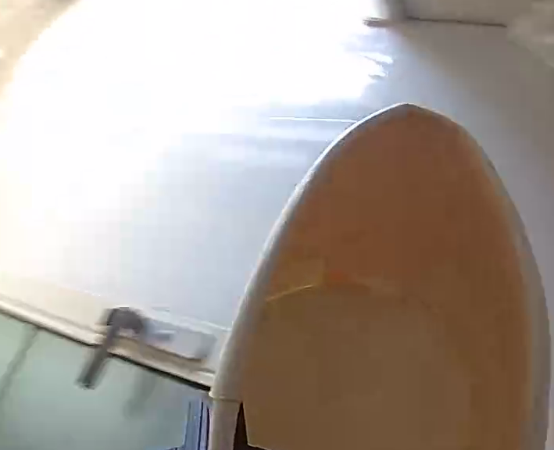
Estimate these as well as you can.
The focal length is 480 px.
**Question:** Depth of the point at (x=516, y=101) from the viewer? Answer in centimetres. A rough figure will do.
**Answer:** The distance from the camera to the point at (x=516, y=101) is 82 cm.

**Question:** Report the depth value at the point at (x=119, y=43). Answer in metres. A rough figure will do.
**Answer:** From where the picture was taken, the point at (x=119, y=43) is about 1.45 m away.

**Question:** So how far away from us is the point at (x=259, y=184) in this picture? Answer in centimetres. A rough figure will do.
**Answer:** The z-distance from the camera to the point at (x=259, y=184) is 89 cm.

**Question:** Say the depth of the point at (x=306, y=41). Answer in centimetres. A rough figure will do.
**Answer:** The distance from the camera to the point at (x=306, y=41) is 111 cm.

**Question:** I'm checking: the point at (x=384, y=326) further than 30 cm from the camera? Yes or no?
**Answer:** No.

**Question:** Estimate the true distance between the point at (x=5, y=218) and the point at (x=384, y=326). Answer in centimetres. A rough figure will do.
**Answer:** The point at (x=5, y=218) and the point at (x=384, y=326) are 121 cm apart.

